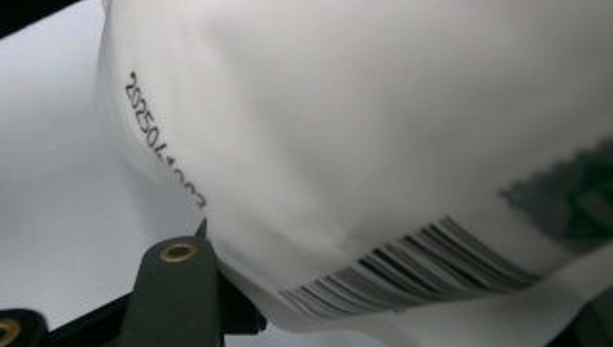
**Question:** How far off is the spot at pixel (56, 48) from the spot at pixel (87, 254)? Give it in meters.
**Answer:** 0.194

**Question:** How far off is the spot at pixel (56, 117) from the spot at pixel (79, 196)? Give it in meters.
**Answer:** 0.073

**Question:** How far off is the spot at pixel (39, 185) from the spot at pixel (37, 68)? Give it in meters.
**Answer:** 0.122

**Question:** Am I right that the spot at pixel (56, 117) is closer to the camera than the spot at pixel (4, 200), or not?
**Answer:** no

